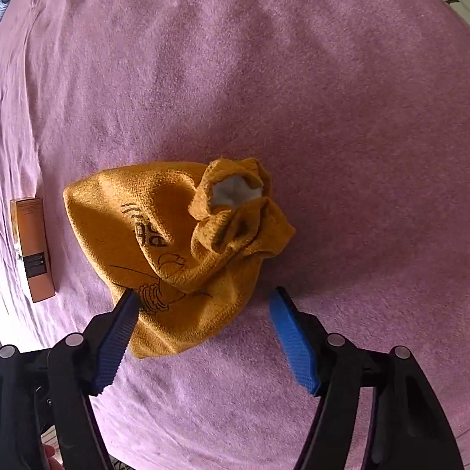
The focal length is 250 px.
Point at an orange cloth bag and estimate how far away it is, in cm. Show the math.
Location: (173, 256)
Edges: (151, 162), (227, 324)
Apparent size = √((227 - 151)² + (324 - 162)²) = 179 px
True size ≈ 7.5 cm
Distance from the camera = focal length × true size / apparent size = 250 × 7.5 / 179 = 10.5 cm
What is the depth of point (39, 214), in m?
0.236
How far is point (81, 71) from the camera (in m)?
0.169
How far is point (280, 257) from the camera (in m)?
0.115
